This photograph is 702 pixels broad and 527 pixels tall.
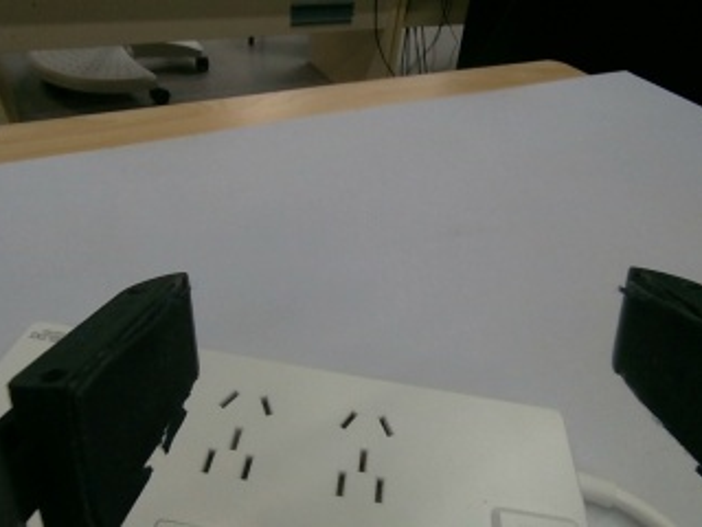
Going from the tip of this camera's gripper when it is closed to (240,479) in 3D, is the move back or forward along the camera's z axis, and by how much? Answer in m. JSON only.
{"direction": "forward", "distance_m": 0.039}

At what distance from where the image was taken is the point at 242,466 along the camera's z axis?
15.4cm

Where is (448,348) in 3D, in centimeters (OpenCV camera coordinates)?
(4.8, 4.1, 23.1)

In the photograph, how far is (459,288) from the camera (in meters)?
0.26

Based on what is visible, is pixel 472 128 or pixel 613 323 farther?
pixel 472 128

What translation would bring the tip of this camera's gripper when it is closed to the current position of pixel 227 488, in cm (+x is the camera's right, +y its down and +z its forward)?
(-5.0, 6.4, 3.7)

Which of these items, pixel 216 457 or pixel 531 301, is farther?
pixel 531 301

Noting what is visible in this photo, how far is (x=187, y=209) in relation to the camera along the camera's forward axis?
0.940ft

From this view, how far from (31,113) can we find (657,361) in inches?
69.76

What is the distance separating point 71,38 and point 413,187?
1.20 m

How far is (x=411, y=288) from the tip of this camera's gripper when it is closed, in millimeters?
148

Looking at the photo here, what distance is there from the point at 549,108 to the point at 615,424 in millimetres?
361

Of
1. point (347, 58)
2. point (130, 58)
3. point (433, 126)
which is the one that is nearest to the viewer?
point (433, 126)

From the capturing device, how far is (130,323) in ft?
0.23

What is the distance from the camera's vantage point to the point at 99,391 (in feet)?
0.20

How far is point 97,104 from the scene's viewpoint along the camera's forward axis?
1540 mm

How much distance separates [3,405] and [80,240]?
0.388ft

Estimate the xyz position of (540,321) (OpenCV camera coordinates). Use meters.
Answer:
(0.101, 0.031, 0.251)

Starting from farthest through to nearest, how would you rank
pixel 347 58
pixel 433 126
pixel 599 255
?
pixel 347 58 > pixel 433 126 > pixel 599 255

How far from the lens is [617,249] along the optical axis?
30.8 centimetres

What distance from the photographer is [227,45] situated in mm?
2059

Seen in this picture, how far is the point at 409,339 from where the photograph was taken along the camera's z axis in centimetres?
23.2

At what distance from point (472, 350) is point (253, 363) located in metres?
0.11

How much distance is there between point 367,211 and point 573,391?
0.517 ft

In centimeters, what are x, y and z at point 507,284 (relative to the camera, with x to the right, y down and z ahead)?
(9.0, 1.2, 27.1)

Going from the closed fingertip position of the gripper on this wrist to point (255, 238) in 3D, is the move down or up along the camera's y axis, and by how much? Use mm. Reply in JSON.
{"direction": "up", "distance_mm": 21}
